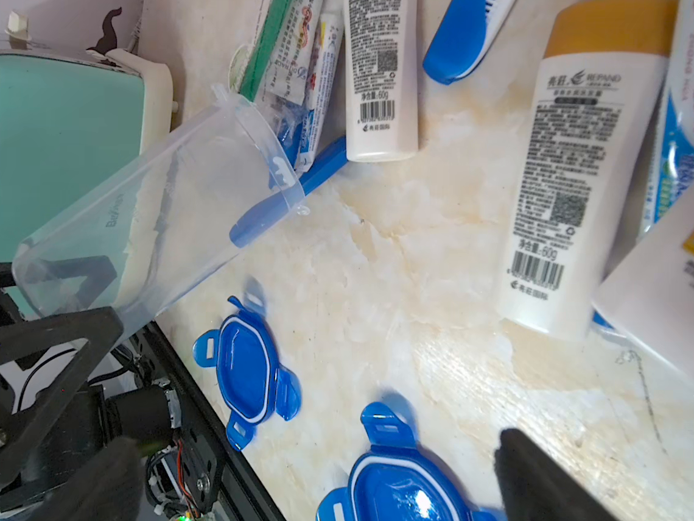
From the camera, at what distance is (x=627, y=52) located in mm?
145

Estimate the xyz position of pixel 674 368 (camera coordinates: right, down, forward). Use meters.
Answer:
(0.097, 0.029, 0.133)

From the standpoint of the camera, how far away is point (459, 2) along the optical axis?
0.657 ft

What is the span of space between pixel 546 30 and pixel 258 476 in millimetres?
357

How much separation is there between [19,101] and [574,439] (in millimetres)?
451

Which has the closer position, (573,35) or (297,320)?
(573,35)

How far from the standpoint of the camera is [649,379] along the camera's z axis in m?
0.17

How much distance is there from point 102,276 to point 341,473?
19.5 cm

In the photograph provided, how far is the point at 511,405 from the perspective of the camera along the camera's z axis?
0.21m

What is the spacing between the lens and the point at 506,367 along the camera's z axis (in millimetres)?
208

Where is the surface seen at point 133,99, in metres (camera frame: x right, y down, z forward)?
(-0.216, -0.151, 0.385)

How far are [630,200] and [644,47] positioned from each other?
5.3 cm

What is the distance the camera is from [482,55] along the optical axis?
0.653 feet

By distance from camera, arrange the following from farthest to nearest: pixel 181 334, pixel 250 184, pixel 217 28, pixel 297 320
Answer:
pixel 181 334
pixel 217 28
pixel 297 320
pixel 250 184

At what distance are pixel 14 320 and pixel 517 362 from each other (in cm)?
27.9

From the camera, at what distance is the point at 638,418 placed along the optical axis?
0.574 ft

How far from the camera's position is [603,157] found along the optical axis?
0.15 m

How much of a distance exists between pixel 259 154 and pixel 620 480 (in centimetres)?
20.8

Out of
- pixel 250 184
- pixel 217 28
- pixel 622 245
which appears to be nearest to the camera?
pixel 622 245

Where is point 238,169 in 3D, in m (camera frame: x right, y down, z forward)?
(-0.058, -0.045, 0.209)

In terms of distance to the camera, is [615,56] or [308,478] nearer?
[615,56]

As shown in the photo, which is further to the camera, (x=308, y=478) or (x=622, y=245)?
(x=308, y=478)

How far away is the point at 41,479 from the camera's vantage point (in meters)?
0.33
